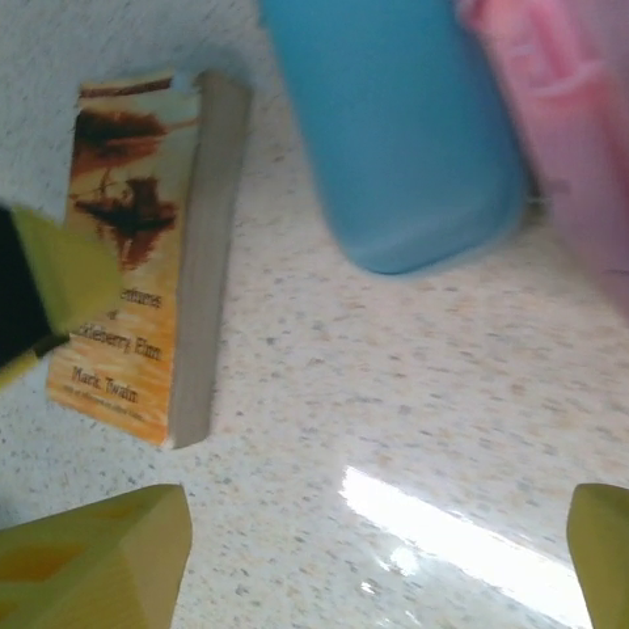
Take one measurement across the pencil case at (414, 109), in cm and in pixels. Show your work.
Physical size ≈ 7.0 cm
Opposite edges: (306, 145), (495, 84)
Size in pixels = √((495 − 306)² + (145 − 84)²) = 199 px
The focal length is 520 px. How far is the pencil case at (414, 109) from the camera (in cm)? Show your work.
Depth = focal length × physical size ÷ size in pixels = 520 × 7.0 ÷ 199 = 18.3 cm
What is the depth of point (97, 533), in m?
0.07
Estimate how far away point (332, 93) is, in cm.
18.1
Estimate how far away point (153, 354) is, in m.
0.24
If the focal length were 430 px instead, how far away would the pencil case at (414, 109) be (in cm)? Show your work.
Depth = focal length × physical size ÷ size in pixels = 430 × 7.0 ÷ 199 = 15.1 cm
